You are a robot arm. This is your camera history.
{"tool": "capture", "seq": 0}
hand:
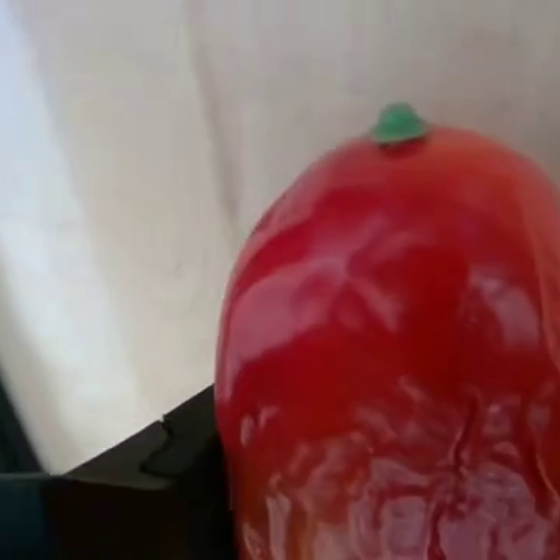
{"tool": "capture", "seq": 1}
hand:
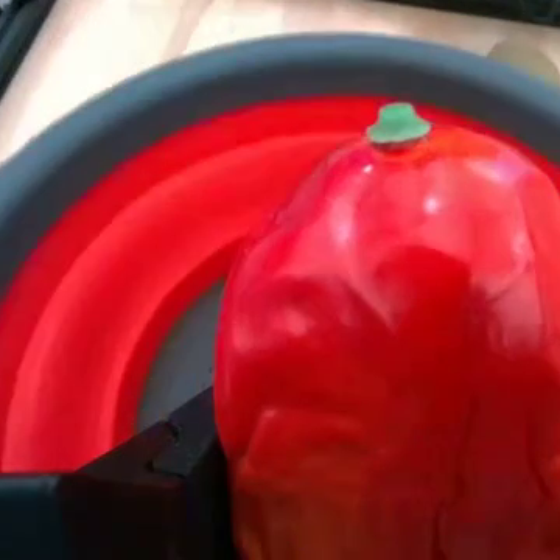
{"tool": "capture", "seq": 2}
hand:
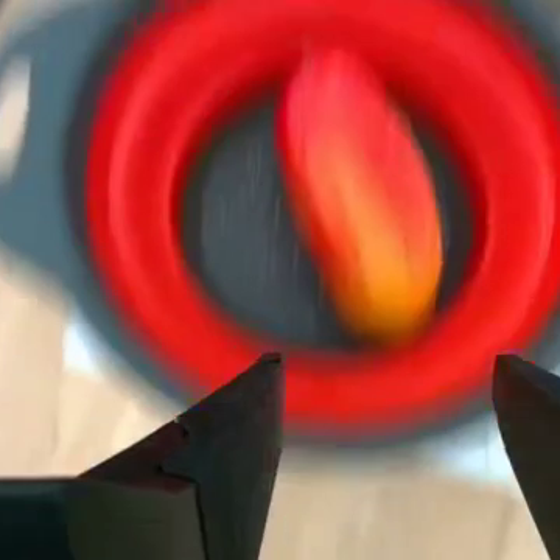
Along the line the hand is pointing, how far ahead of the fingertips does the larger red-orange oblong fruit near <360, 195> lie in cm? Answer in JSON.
{"result_cm": 10.3}

